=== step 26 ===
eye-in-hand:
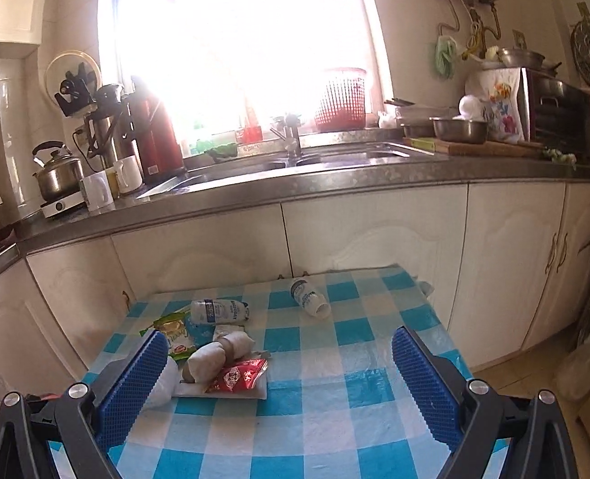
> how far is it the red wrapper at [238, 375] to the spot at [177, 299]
I get 32 cm.
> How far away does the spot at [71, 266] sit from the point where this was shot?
About 57 cm.
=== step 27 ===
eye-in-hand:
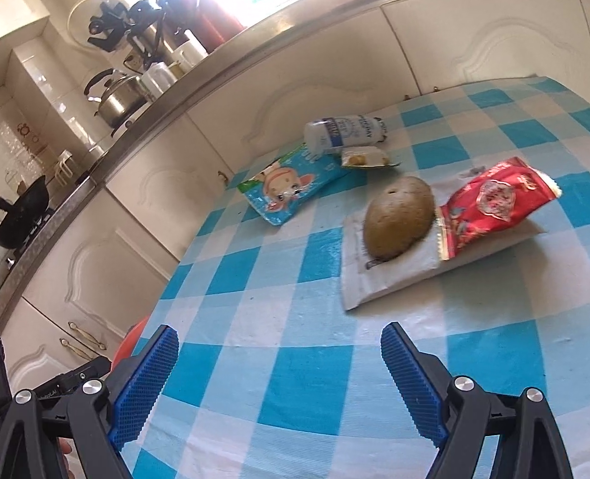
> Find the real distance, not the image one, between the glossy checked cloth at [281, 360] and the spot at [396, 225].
~12 cm
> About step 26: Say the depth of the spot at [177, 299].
Depth: 55 cm.
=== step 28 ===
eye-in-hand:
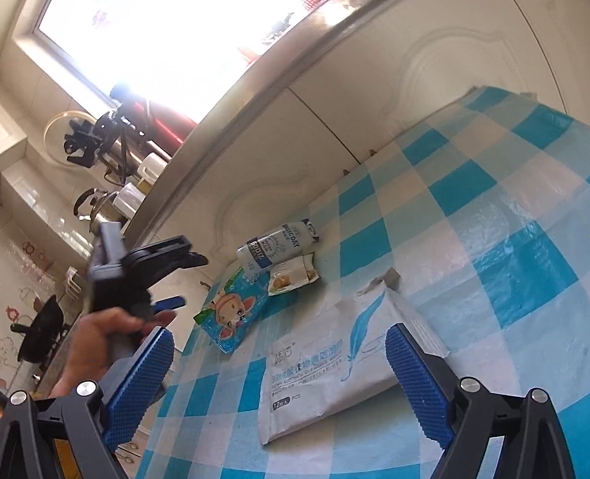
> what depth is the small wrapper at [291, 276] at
It's about 28 cm away.
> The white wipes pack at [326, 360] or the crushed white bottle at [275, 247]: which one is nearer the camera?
The white wipes pack.
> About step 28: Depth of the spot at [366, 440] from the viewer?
Roughly 12 cm from the viewpoint.
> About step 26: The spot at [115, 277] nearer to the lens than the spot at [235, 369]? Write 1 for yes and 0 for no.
0
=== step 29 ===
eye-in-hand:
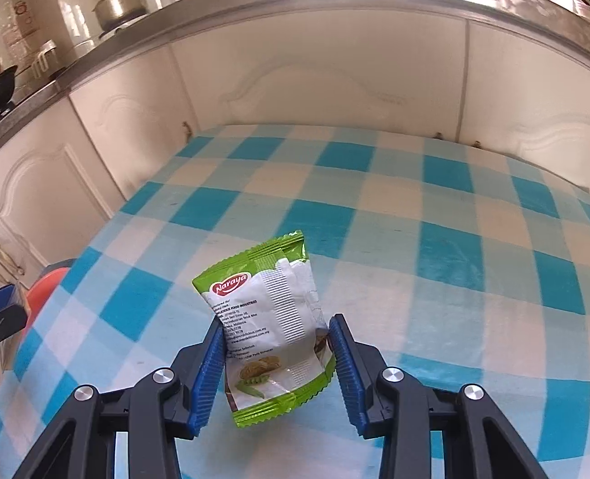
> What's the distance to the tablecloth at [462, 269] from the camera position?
It's roughly 17 cm from the lens.
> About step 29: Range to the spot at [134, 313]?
Roughly 18 cm.
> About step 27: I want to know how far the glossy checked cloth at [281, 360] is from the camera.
I'd estimate 18 cm.
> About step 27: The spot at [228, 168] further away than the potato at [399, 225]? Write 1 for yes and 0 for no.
1
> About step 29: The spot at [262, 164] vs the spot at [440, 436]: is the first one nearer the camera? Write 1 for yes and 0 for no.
0
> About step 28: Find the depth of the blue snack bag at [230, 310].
Looks like 33 cm.
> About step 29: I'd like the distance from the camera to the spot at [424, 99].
The spot at [424, 99] sits about 27 cm away.
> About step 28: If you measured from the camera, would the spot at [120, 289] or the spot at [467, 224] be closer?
It's the spot at [467, 224].
